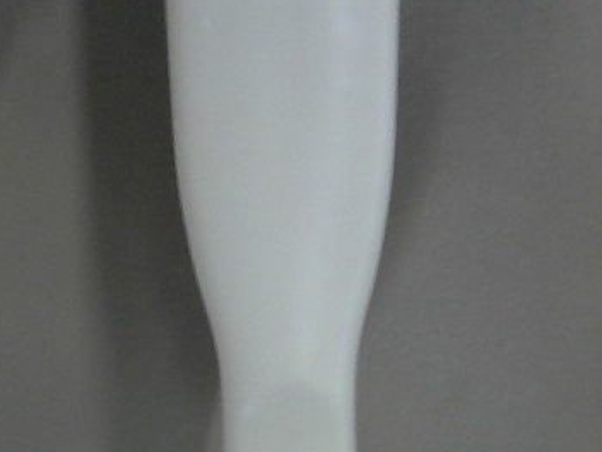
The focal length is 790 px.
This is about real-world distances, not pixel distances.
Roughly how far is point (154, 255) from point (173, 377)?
0.03m

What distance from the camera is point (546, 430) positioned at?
210mm

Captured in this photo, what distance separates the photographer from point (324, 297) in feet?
0.41

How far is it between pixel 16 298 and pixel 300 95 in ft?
0.36

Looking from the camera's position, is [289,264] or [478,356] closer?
[289,264]

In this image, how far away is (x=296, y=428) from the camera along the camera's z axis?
123 mm

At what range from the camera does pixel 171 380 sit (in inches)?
7.94

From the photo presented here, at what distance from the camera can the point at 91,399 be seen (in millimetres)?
202

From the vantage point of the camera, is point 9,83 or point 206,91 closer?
point 206,91

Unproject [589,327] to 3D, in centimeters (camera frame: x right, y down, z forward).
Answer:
(7.2, 2.6, 20.6)

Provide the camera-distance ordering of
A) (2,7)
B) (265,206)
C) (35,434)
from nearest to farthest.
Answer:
(265,206) < (2,7) < (35,434)

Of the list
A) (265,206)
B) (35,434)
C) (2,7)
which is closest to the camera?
(265,206)

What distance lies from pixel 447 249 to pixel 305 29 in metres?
0.09

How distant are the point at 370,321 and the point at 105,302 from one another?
0.221ft

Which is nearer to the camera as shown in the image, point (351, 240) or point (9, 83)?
point (351, 240)

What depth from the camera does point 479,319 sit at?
0.20m

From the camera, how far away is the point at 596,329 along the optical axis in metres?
0.21

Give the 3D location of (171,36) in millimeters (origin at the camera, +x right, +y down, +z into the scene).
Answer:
(-22, -32, 133)

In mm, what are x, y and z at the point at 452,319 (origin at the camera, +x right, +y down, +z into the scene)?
(38, 24, 203)

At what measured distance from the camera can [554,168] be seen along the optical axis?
0.646ft

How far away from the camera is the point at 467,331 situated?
204 millimetres

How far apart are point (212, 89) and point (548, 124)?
0.330 ft

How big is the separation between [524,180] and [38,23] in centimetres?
12.1
